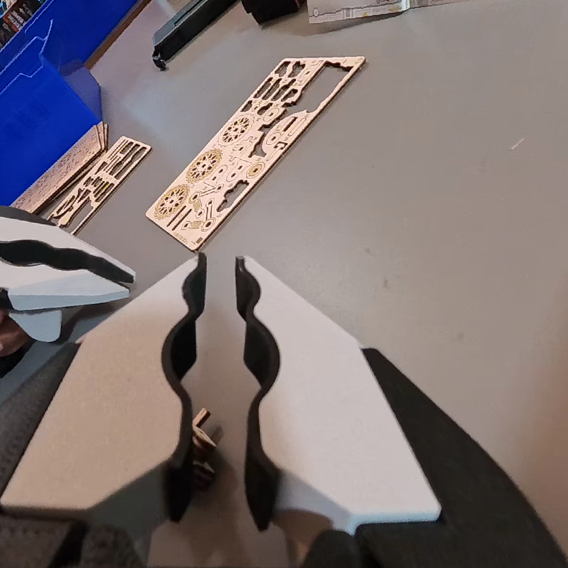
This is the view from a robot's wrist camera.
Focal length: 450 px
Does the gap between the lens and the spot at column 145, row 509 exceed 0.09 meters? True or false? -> false
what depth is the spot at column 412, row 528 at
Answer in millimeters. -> 64 millimeters
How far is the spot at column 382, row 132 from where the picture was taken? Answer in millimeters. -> 253 millimeters
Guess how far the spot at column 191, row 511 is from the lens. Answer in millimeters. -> 174 millimeters
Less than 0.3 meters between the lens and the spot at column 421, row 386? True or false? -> true
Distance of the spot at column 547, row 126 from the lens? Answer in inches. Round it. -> 8 inches
